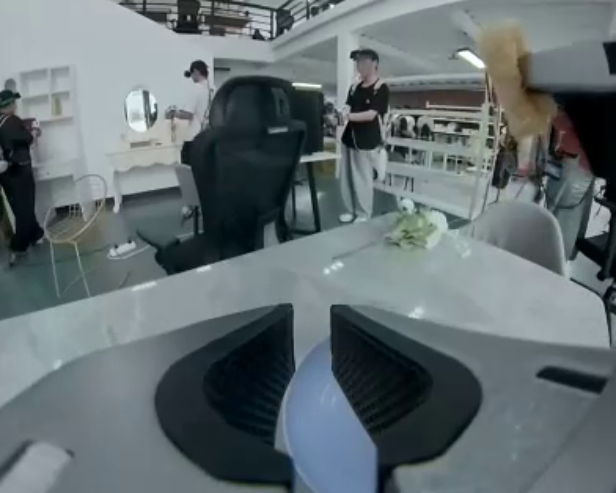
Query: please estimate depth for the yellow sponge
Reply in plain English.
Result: Roughly 9.7 centimeters from the viewpoint.
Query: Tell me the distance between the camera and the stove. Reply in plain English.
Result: I can't spot any stove.
